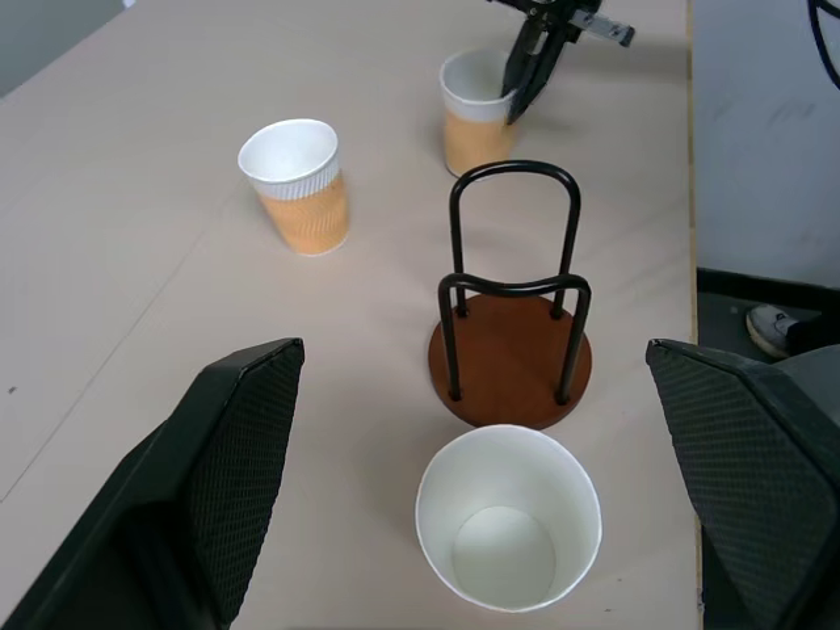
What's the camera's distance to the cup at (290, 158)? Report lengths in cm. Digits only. 38.8
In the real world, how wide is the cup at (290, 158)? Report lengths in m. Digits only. 0.061
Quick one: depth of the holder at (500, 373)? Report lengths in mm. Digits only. 323
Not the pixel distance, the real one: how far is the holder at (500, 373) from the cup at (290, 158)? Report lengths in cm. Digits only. 22.4
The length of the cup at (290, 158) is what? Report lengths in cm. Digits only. 10.0
